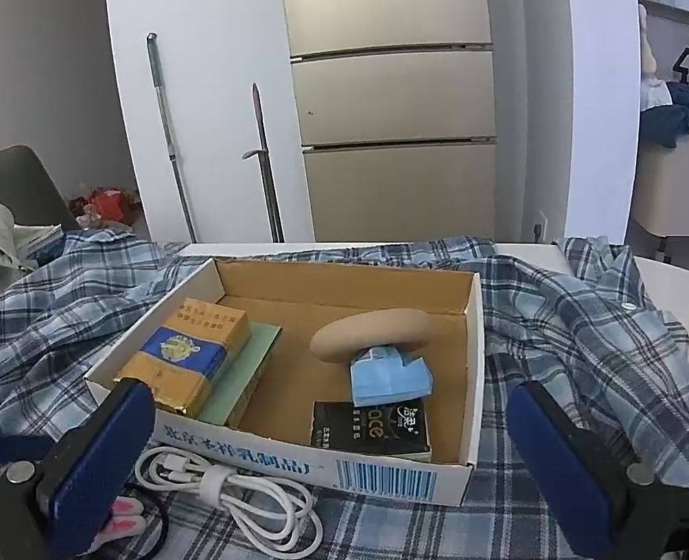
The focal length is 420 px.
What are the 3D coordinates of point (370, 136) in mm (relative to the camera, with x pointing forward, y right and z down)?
(1065, 72, -377)

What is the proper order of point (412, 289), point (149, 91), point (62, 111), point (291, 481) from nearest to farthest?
point (291, 481), point (412, 289), point (149, 91), point (62, 111)

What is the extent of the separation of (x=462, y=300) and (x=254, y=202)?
1.529m

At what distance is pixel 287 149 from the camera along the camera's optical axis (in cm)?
161.5

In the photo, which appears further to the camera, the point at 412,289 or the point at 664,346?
the point at 412,289

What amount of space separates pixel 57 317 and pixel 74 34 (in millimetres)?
3355

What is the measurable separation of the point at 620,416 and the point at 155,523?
0.266 m

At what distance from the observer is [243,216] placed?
1.789 metres

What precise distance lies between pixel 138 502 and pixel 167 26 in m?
1.784

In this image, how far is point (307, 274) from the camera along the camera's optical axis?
0.366m

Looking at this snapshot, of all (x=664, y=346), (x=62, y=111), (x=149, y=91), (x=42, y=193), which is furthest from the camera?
(x=62, y=111)

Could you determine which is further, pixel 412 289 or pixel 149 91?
pixel 149 91

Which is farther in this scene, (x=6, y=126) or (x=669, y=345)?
(x=6, y=126)

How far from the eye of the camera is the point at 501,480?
205 mm

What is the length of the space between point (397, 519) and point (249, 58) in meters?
1.642

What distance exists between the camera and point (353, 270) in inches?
13.90

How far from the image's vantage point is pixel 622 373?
0.206 m

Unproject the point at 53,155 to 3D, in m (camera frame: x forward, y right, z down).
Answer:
(2.434, -2.114, -0.886)

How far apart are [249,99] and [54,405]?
1511 mm

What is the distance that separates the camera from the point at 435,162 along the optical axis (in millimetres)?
1071

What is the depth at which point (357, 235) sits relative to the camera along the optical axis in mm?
1209

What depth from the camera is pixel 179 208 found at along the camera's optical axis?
1.802 m

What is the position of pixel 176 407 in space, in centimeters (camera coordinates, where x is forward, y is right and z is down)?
(21.2, -9.1, 7.1)
